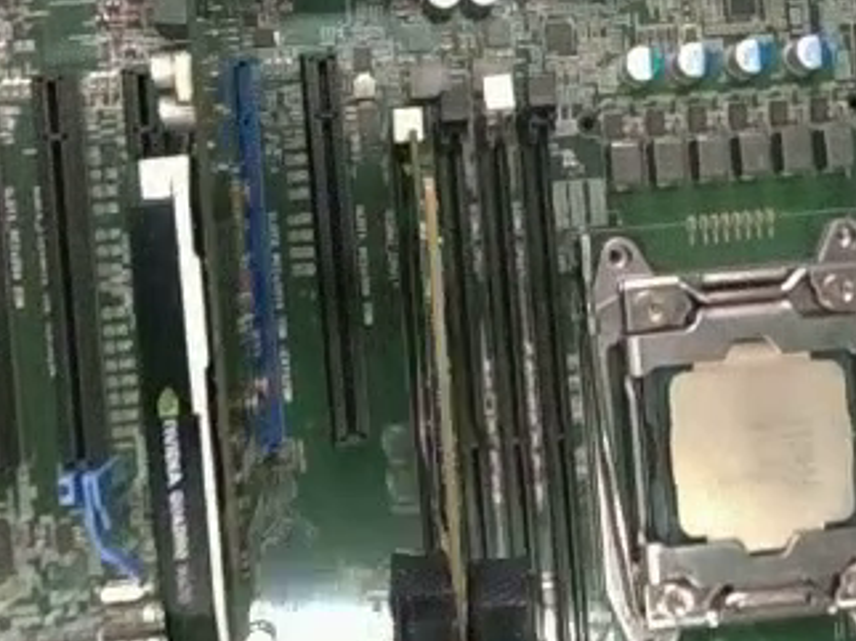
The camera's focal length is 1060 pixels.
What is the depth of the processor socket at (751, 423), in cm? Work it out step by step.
Real size ≈ 8.3 cm
Edges: (734, 270), (773, 616)
Apparent size = sqrt((773 - 734)^2 + (616 - 270)^2) = 348 px
Depth = focal length * real size / apparent size = 1060 * 8.3 / 348 = 25.3 cm
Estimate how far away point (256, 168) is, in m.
0.246
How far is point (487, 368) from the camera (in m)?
0.248
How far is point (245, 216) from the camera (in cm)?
22.4
